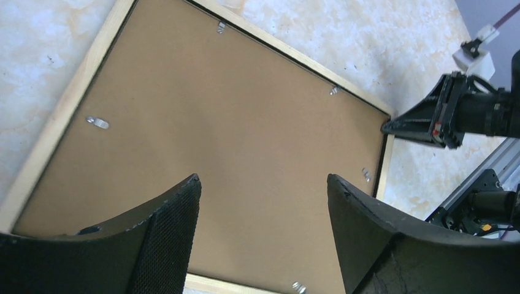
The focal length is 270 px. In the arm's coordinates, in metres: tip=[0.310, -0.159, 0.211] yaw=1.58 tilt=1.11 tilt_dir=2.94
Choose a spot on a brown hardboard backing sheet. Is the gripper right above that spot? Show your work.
Brown hardboard backing sheet: pixel (217, 111)
Spot straight below the gripper: (204, 191)
Offset right in the image ≈ 0.011 m
Offset up in the image ≈ 0.102 m
Image right, in the arm's axes = (cos(yaw), sin(yaw)) = (cos(1.58), sin(1.58)) = (-0.009, 1.000)
Image up, in the arm's axes = (-sin(yaw), cos(yaw)) = (-1.000, -0.009)
Move = offset right × image right + offset up × image up = 0.011 × (-0.009, 1.000) + 0.102 × (-1.000, -0.009) = (-0.102, 0.010) m
New position = tip + move = (0.310, -0.159) + (-0.102, 0.010) = (0.208, -0.149) m
Distance to move = √((-0.102)² + 0.010²) = 0.102 m
Lined up (within 0.02 m)? 0.102 ≥ 0.02, so no
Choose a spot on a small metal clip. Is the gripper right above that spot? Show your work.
Small metal clip: pixel (100, 122)
Spot straight below the gripper: (204, 191)
Offset right in the image ≈ -0.119 m
Offset up in the image ≈ 0.072 m
Image right, in the arm's axes = (cos(yaw), sin(yaw)) = (cos(1.58), sin(1.58)) = (-0.009, 1.000)
Image up, in the arm's axes = (-sin(yaw), cos(yaw)) = (-1.000, -0.009)
Move = offset right × image right + offset up × image up = -0.119 × (-0.009, 1.000) + 0.072 × (-1.000, -0.009) = (-0.071, -0.120) m
New position = tip + move = (0.310, -0.159) + (-0.071, -0.120) = (0.239, -0.279) m
Distance to move = √((-0.071)² + (-0.120)²) = 0.139 m
Lined up (within 0.02 m)? 0.139 ≥ 0.02, so no
